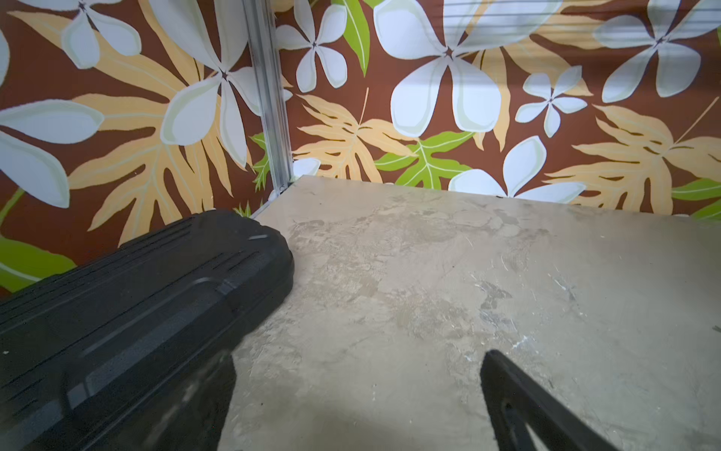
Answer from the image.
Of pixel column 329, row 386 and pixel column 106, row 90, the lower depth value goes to pixel column 329, row 386.
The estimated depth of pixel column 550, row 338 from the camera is 237 mm.
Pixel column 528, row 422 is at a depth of 72 mm.
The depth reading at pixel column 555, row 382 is 205 mm.
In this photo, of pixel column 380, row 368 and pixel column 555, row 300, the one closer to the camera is pixel column 380, row 368.
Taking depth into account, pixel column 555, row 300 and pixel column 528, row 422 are 263 mm apart.
